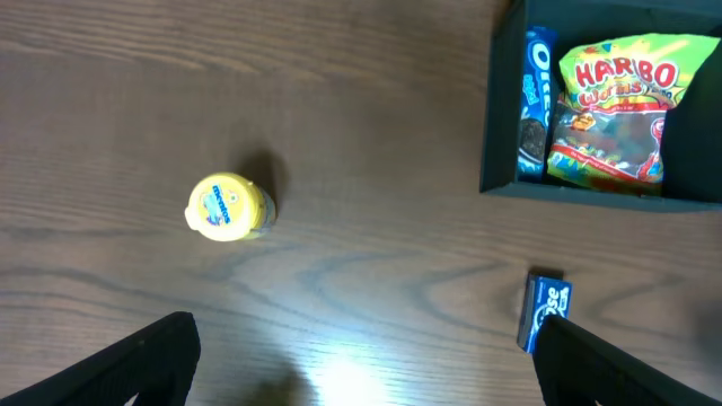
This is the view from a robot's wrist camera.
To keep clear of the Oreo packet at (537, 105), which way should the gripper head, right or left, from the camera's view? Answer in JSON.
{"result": "left"}
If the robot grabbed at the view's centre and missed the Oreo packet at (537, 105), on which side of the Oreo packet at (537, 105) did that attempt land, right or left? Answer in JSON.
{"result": "left"}
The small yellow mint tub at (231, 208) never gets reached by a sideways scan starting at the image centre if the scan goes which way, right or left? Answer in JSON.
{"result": "right"}
